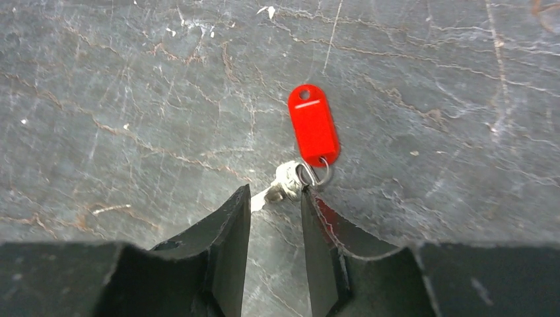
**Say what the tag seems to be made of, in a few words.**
shiny plastic

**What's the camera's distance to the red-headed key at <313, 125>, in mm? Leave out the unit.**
160

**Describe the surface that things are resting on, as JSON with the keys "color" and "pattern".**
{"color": "dark grey", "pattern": "irregular pale veins and specks"}

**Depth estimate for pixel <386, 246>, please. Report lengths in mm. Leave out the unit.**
73

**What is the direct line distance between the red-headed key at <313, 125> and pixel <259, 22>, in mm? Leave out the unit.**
79

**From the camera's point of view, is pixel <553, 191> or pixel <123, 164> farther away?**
pixel <123, 164>

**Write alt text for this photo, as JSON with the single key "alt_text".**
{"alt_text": "A red tag on a ring, with a small silvery key-like piece attached, lies on a dark grey veined surface in front of two black gripper fingers."}

